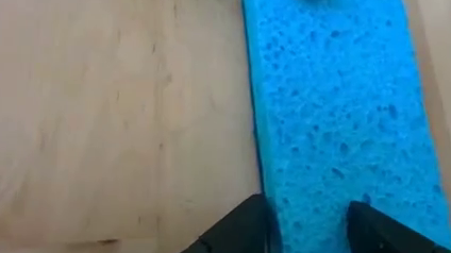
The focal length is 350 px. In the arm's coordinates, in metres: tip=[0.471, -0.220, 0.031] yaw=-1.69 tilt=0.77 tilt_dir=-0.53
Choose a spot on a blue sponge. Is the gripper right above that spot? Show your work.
Blue sponge: at (347, 151)
Where the gripper would land: (307, 215)
Error right in the picture ≈ 0.010 m
Error up in the picture ≈ 0.019 m
Picture right, in the arm's axes = (cos(yaw), sin(yaw)) = (cos(-1.69), sin(-1.69)) = (-0.119, -0.993)
Picture up, in the arm's axes = (-sin(yaw), cos(yaw)) = (0.993, -0.119)
Move = error right × picture right + error up × picture up = 0.010 × (-0.119, -0.993) + 0.019 × (0.993, -0.119) = (0.018, -0.012) m
Goal = tip + move = (0.471, -0.220) + (0.018, -0.012) = (0.489, -0.232) m
Distance to move = √(0.018² + (-0.012)²) = 0.022 m
Lined up (within 0.02 m)? 0.022 ≥ 0.02, so no
